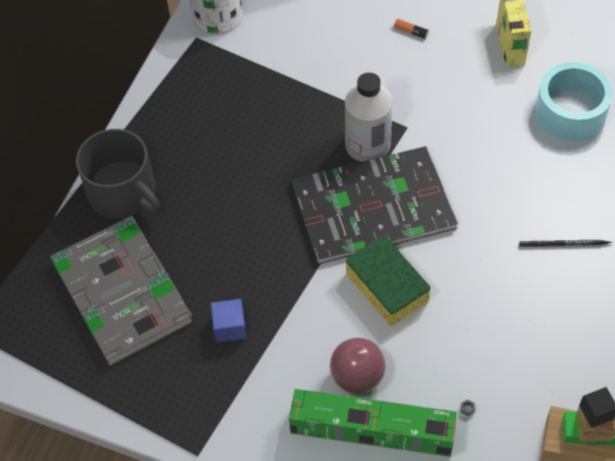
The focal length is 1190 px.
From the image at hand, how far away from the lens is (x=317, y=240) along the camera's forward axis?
5.005 feet

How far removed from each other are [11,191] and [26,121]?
13.2 centimetres

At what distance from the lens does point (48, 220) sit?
2343 mm

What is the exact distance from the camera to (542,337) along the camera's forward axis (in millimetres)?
1459

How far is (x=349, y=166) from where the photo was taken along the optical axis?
5.197ft

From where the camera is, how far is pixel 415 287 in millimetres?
1460

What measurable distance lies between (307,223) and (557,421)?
40.7 cm

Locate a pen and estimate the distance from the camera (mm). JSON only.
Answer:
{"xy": [563, 243], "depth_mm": 1520}

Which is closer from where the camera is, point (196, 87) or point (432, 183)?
point (432, 183)

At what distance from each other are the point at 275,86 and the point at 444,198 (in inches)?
11.85

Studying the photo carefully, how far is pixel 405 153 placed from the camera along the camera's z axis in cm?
159.2

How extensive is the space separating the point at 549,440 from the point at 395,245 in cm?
33.0

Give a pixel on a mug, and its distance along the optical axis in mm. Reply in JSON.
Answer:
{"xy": [116, 166], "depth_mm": 1606}

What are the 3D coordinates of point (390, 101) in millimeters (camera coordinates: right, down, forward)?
(107, -167, 1532)

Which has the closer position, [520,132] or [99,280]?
[99,280]

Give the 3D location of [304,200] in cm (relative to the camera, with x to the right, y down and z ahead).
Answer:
(-0.4, -4.0, 155.8)

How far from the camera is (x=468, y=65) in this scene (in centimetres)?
168.6

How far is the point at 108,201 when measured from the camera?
5.026ft

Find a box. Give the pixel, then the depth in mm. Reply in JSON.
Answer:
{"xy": [513, 32], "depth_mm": 1619}
